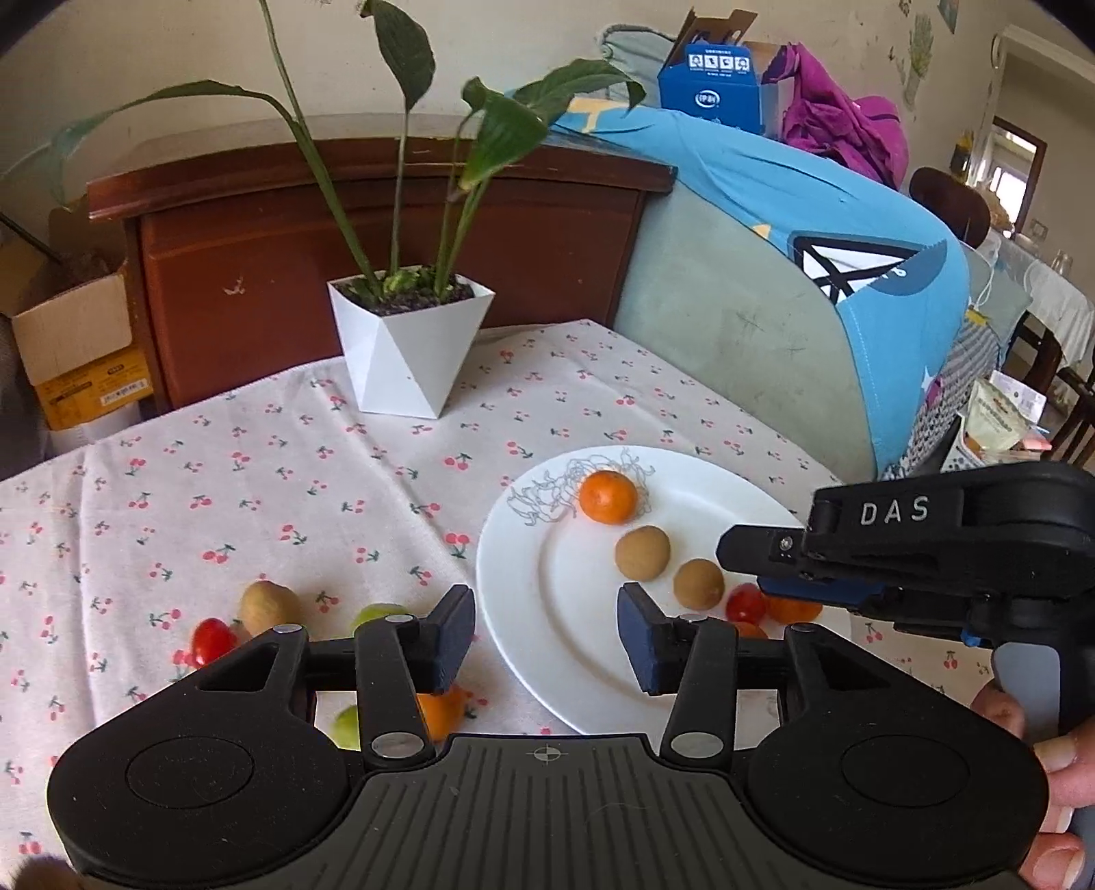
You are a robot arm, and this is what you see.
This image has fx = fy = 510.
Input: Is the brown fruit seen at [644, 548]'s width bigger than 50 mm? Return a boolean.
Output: false
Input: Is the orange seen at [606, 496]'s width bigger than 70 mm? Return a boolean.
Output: false
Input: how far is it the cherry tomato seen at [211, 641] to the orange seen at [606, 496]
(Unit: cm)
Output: roughly 20.7 cm
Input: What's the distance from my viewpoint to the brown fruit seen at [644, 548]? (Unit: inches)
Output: roughly 9.8 in
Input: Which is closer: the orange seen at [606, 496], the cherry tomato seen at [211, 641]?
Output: the cherry tomato
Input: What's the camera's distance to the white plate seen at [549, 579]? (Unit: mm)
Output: roughly 249 mm
